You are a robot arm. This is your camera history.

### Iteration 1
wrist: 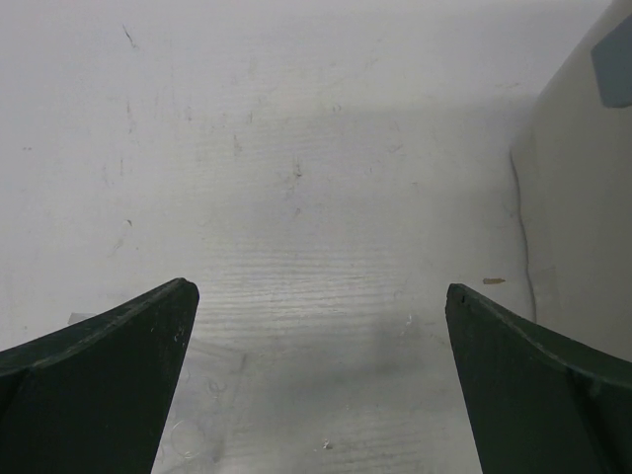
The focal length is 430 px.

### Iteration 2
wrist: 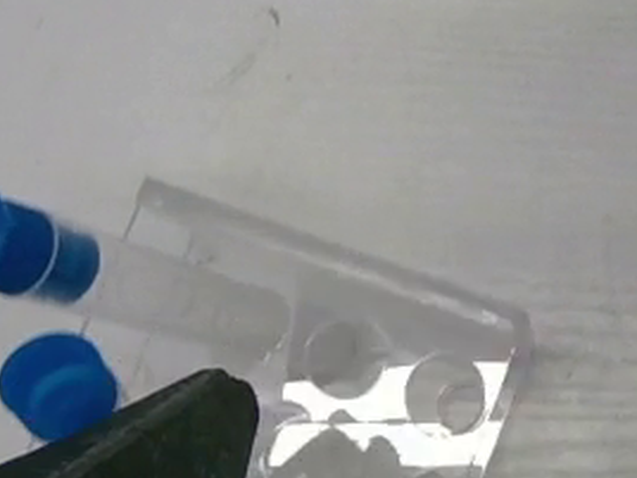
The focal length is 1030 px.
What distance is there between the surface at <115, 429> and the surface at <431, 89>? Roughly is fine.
13 cm

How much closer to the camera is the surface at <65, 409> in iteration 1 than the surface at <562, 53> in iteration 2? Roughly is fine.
15 cm

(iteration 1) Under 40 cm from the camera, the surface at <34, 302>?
yes

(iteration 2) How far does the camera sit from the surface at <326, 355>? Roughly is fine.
22 cm

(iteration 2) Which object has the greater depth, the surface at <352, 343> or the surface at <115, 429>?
the surface at <352, 343>

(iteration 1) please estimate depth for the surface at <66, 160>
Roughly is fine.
24 cm

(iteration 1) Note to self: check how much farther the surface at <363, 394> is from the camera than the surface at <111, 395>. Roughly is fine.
12 cm

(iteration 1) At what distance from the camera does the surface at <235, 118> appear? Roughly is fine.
25 cm

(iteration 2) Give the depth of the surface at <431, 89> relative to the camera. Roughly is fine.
23 cm

